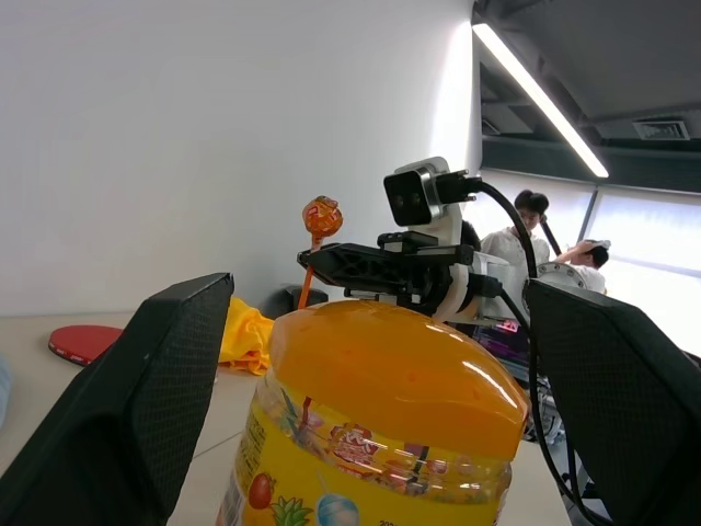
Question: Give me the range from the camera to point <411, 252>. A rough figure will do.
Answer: 0.29 m

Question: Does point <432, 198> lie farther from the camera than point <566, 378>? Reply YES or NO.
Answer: YES

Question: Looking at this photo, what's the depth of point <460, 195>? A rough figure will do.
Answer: 0.32 m

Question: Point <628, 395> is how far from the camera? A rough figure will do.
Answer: 0.07 m

